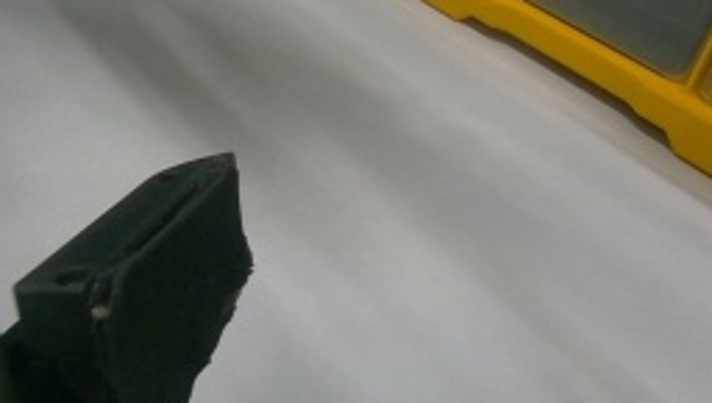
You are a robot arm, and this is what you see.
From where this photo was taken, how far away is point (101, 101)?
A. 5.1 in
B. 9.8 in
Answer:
B. 9.8 in
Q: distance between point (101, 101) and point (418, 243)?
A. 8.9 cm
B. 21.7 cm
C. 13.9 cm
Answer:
C. 13.9 cm
